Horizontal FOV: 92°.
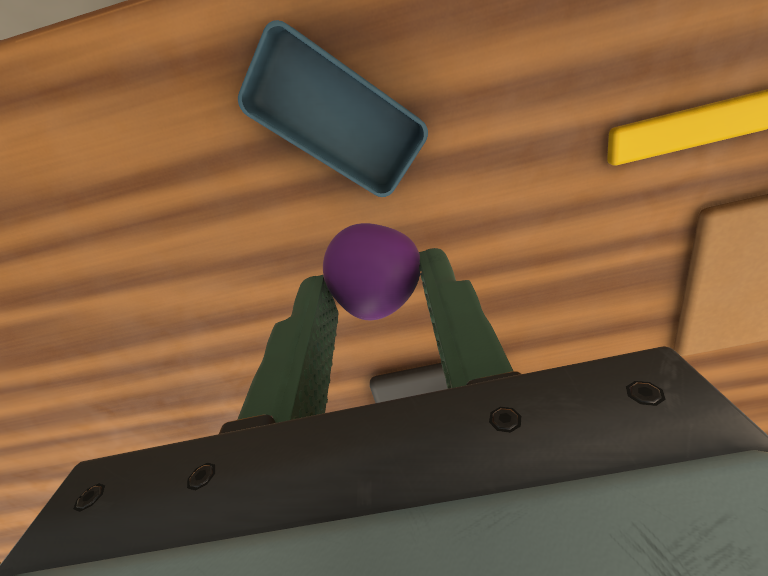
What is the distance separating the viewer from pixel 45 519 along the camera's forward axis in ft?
0.20

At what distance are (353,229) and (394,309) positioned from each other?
33 mm

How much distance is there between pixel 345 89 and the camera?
0.26 metres

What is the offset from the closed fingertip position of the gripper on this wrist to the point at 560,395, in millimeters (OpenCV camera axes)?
(31, 19, -94)

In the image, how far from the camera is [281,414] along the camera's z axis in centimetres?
8.8

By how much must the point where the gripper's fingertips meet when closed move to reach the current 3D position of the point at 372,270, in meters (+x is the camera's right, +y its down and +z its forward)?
(-0.001, -0.004, -0.025)

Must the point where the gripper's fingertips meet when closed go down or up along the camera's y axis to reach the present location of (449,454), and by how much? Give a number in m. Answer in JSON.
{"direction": "down", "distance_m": 0.026}

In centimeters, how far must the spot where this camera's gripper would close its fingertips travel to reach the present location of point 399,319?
21.7

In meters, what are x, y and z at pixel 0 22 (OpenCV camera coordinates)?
(-0.912, -0.631, 0.883)

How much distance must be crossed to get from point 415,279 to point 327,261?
0.110ft

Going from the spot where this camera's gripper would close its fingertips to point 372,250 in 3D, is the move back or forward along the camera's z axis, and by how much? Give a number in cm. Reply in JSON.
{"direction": "back", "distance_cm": 2.3}

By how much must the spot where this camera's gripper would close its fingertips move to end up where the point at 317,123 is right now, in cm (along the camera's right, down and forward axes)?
(-4.6, -12.0, 12.2)

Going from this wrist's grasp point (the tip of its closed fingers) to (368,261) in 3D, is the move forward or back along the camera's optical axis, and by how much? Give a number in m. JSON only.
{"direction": "back", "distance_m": 0.024}

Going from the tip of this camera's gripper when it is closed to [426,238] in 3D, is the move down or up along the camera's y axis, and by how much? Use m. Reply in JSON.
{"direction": "up", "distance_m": 0.042}

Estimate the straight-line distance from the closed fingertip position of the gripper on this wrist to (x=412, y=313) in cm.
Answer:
21.5

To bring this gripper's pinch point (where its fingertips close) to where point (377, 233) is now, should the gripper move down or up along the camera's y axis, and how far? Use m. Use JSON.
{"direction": "up", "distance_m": 0.018}

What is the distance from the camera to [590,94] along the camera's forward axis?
0.27 metres

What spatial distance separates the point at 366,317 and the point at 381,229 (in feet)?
0.11

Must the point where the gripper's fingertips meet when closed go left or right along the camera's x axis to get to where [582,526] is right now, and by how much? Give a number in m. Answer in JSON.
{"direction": "right", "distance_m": 0.026}

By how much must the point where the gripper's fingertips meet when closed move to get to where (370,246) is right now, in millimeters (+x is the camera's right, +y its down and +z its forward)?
(-2, -13, -23)
